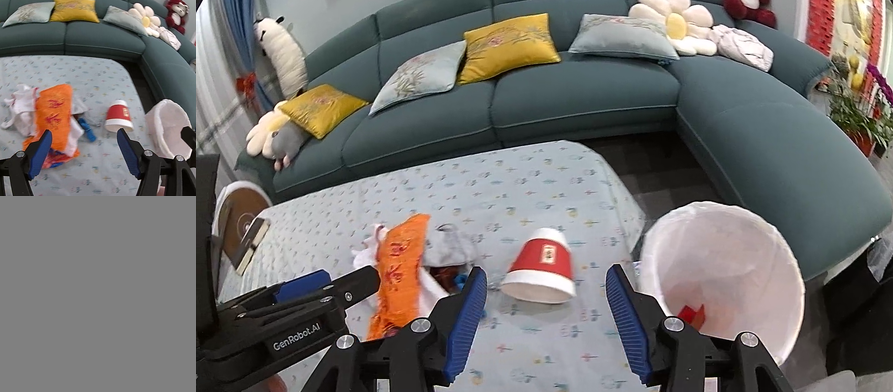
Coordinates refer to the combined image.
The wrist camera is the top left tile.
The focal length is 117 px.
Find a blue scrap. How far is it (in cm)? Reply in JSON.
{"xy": [87, 129], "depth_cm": 28.3}
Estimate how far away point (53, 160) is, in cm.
23.2
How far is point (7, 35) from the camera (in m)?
0.656
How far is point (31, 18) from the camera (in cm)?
70.9
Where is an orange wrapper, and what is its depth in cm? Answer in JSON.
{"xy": [54, 117], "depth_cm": 23.1}
